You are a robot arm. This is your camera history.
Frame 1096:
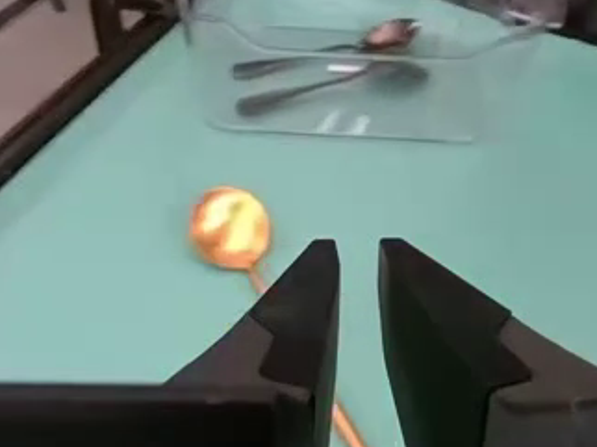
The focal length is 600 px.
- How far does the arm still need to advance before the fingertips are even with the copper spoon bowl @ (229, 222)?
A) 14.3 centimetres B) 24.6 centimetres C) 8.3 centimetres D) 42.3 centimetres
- B
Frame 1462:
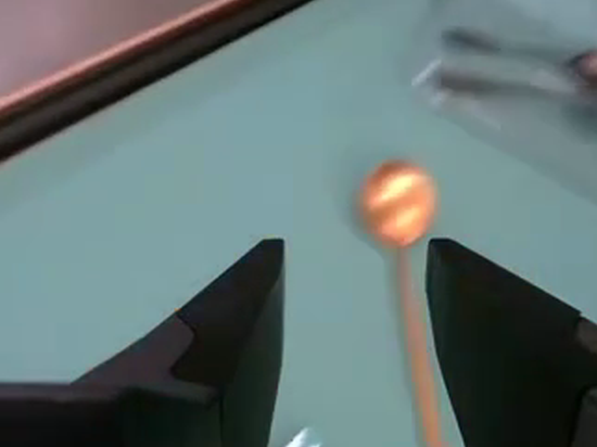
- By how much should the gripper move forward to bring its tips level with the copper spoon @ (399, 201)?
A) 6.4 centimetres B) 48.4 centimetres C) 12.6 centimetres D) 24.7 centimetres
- D
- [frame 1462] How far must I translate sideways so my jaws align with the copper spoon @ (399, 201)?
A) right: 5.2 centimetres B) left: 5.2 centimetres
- A
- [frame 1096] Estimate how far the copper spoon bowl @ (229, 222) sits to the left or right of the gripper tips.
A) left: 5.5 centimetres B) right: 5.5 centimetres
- A
